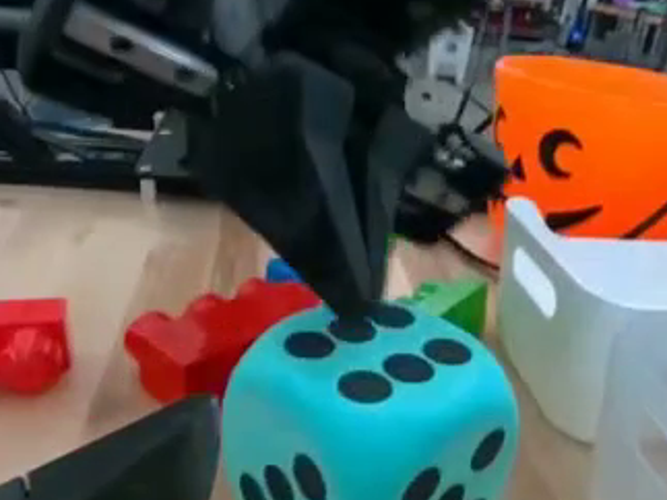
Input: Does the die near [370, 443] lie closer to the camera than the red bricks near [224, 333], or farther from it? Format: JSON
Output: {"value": "closer"}
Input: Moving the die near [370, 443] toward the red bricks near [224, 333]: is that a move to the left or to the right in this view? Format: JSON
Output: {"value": "left"}
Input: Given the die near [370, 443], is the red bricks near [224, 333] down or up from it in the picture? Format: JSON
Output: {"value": "up"}
